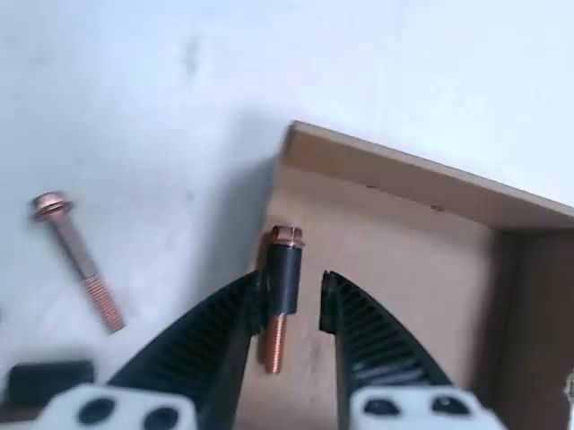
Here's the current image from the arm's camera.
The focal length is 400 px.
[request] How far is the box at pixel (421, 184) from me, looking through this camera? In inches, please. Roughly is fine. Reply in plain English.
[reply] It's 7 inches away.
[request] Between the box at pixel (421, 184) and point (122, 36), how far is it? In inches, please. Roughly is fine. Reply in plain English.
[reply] It's about 6 inches.
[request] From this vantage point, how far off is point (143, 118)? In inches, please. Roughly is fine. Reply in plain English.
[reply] Depth: 8 inches.
